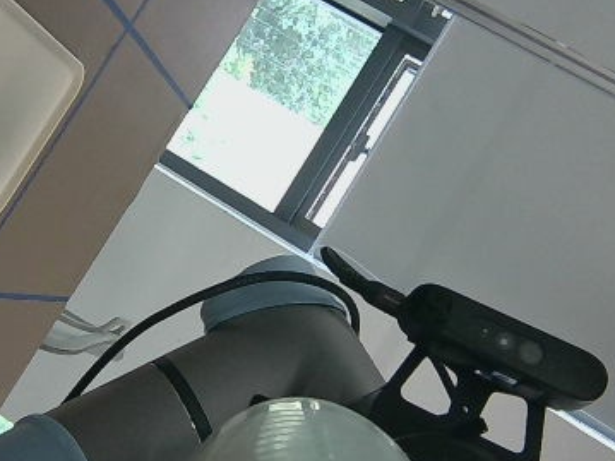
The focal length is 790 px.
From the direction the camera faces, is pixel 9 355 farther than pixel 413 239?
No

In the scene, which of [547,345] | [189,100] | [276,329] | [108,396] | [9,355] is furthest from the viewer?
[189,100]

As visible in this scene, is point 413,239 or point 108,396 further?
point 413,239

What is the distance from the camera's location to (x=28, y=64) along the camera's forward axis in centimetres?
81.6

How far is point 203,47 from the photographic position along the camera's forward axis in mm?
1251

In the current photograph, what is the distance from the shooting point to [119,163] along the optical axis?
1.20m

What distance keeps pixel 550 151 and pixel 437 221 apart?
37.7cm

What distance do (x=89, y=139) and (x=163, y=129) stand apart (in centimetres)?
24.5

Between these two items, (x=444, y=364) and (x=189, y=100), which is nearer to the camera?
(x=444, y=364)

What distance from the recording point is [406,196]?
2.40 meters

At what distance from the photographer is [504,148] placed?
2.37 metres

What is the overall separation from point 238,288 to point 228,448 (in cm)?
33.8

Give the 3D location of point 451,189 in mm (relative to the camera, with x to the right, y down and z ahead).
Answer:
(422, -122, 2381)

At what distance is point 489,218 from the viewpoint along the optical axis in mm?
2360

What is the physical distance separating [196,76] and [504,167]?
130.5 centimetres

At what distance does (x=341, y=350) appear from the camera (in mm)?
473

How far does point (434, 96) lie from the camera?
240.8 cm

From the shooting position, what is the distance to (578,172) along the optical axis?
233.3 cm

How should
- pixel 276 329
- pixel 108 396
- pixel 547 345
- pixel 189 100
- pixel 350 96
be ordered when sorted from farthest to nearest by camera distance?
pixel 350 96
pixel 189 100
pixel 276 329
pixel 108 396
pixel 547 345

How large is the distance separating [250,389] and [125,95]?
734 mm

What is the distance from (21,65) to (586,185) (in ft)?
6.14

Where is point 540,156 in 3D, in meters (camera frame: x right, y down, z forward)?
(0.670, -0.214, 2.350)

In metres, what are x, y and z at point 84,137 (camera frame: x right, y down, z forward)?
(-0.299, -0.124, 1.045)
